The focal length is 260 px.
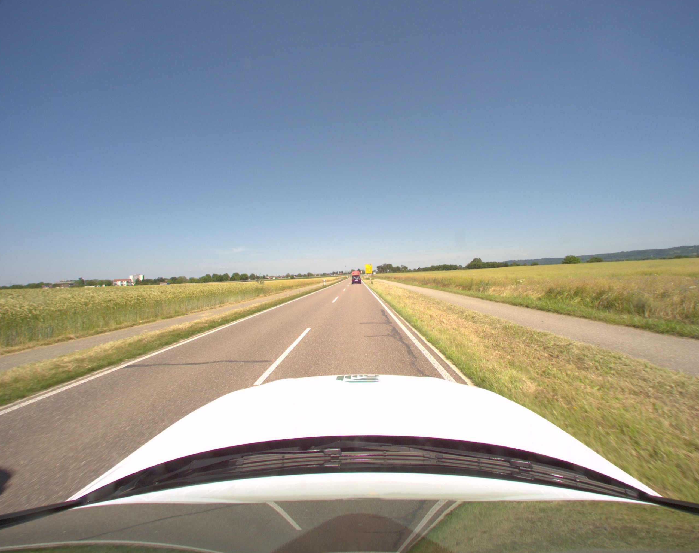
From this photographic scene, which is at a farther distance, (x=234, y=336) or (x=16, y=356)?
(x=234, y=336)

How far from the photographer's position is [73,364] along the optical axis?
2358 mm

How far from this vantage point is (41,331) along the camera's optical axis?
2.29m

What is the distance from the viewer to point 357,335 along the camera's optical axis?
6.82 meters

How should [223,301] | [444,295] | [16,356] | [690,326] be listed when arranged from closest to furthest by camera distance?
1. [16,356]
2. [690,326]
3. [444,295]
4. [223,301]

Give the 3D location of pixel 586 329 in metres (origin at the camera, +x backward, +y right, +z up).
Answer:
(-7.21, 6.55, -1.43)

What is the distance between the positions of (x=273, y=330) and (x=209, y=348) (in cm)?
202

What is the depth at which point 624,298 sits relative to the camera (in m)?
9.03

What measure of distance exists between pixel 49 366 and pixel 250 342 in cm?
424

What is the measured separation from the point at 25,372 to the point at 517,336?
8.26 meters

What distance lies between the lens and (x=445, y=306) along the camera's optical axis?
13.1m

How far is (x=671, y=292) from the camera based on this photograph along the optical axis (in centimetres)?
802

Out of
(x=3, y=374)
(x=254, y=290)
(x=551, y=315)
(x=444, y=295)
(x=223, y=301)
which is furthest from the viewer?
(x=254, y=290)

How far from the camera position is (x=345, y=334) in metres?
7.03

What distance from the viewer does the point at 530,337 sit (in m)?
6.57

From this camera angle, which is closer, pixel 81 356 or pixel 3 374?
pixel 3 374

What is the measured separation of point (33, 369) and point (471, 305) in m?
13.9

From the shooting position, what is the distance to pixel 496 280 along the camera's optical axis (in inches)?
790

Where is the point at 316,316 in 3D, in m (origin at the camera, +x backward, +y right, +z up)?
(-10.25, -1.28, -1.51)

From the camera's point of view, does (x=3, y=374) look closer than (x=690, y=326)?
Yes

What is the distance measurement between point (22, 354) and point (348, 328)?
20.0 feet

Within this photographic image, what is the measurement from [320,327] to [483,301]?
11044 mm

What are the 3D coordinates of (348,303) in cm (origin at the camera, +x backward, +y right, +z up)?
(-1452, -5, -144)
